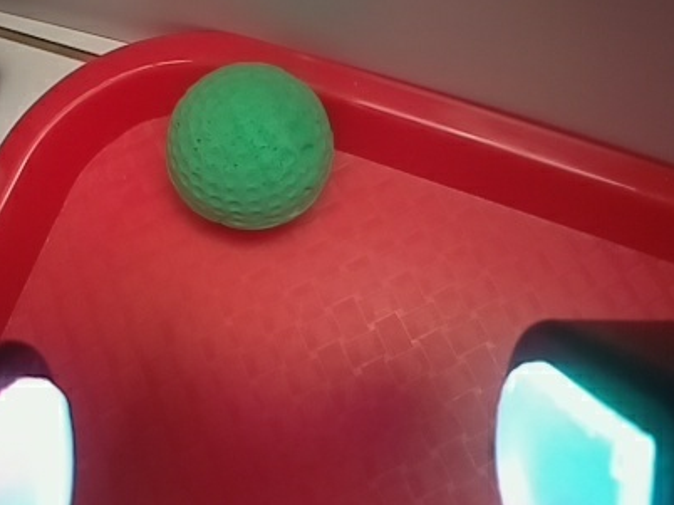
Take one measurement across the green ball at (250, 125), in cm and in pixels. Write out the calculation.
True span ≈ 4.0 cm
Edges: (250, 64), (250, 229)
Span in the image = 229 - 64 = 165 px
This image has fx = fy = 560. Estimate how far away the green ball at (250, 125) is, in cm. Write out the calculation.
Distance = focal length * true span / span in the image = 560 * 4.0 / 165 = 13.6 cm
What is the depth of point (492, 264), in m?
0.148
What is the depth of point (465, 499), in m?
0.131
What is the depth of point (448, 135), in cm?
14.5
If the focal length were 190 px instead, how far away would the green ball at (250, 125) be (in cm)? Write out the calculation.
Distance = focal length * true span / span in the image = 190 * 4.0 / 165 = 4.6 cm
